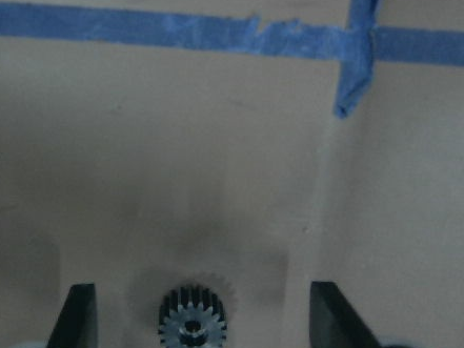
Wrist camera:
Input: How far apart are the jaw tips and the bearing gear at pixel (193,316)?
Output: ~0.006 m.
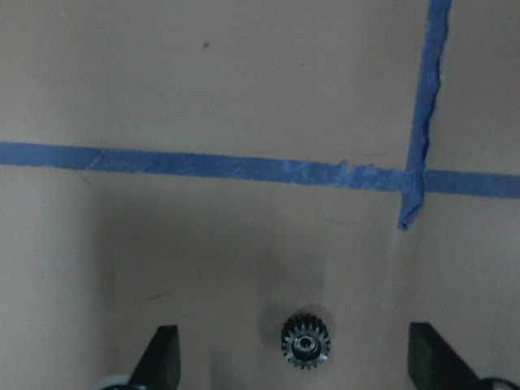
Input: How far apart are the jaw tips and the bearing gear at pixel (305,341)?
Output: ~0.015 m.
